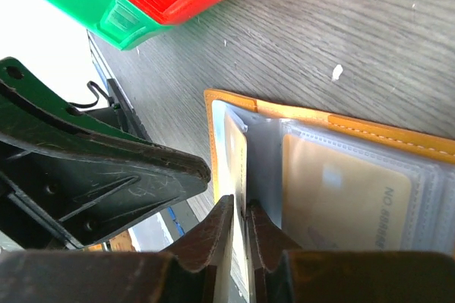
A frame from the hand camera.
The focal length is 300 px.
From the gripper's fingertips, which is farther away: the small green plastic bin near (95, 5) or the pale yellow credit card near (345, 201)?
small green plastic bin
Judging by the image, which way, down or up, should the red bin near (171, 4) go to reach the pale yellow credit card?
down
is the gripper right of the red bin near (171, 4)?
yes
If the red bin near (171, 4) stays put, does the small green plastic bin near (95, 5) need a nudge closer to the camera or farther from the camera to meet it?
closer
